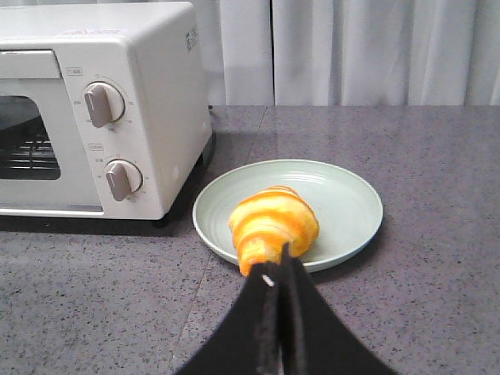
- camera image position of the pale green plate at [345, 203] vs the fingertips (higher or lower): Higher
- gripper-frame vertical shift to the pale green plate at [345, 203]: 4.7 inches down
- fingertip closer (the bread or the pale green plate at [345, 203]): The bread
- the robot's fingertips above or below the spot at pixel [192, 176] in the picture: Below
